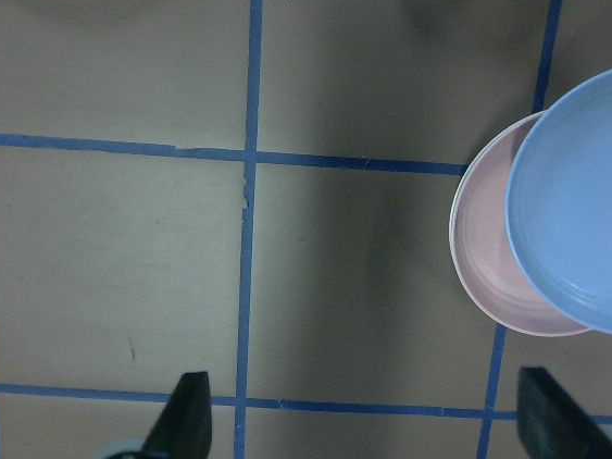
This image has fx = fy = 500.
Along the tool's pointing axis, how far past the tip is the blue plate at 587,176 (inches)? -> 11.1 in
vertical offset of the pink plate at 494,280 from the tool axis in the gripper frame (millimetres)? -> down 46 mm
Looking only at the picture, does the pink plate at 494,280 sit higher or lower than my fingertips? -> higher
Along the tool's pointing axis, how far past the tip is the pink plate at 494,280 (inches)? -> 11.5 in
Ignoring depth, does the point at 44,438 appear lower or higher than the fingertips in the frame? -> lower
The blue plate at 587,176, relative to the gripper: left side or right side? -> right
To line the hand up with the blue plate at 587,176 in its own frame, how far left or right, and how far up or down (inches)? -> right 8.6 in, then up 1.9 in
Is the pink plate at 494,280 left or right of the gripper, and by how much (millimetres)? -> right 144 mm
